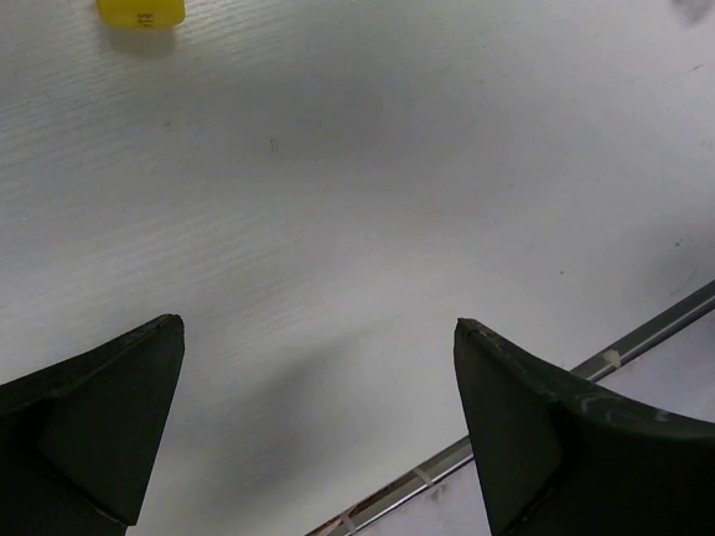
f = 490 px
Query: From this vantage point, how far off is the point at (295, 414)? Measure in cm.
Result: 25.5
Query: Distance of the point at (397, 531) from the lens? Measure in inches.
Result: 11.3
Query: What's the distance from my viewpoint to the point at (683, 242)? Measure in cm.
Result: 36.1
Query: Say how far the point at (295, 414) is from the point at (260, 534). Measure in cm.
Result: 6.8
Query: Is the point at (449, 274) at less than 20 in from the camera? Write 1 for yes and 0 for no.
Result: 1
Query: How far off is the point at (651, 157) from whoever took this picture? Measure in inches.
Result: 13.2
